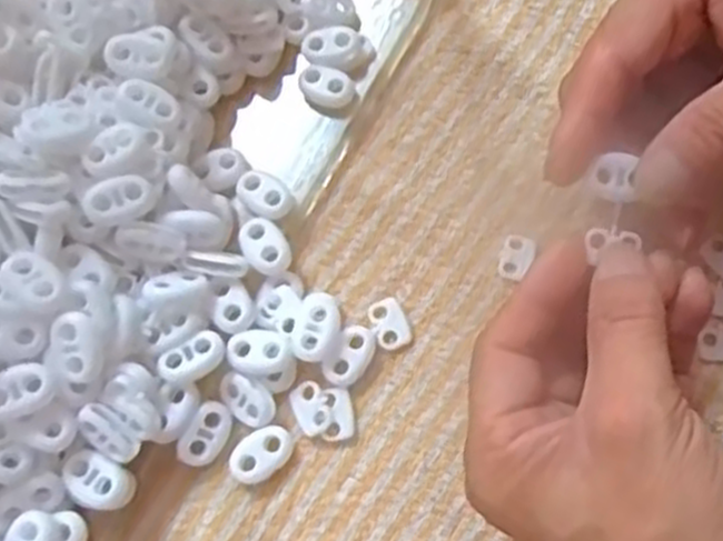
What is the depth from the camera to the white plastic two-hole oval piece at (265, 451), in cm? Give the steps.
Opposite edges: (233, 478), (286, 430)
True size across the line of sight: about 2.4 cm
Apparent size = sqrt((286 - 233)^2 + (478 - 430)^2) = 72 px
Focal length: about 880 px
Distance = focal length * true size / apparent size = 880 * 2.4 / 72 = 29.3 cm
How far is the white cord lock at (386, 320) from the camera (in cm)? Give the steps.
Opposite edges: (378, 301), (400, 349)
True size across the line of sight: about 1.9 cm
Apparent size = sqrt((400 - 378)^2 + (349 - 301)^2) = 53 px
Distance = focal length * true size / apparent size = 880 * 1.9 / 53 = 31.5 cm
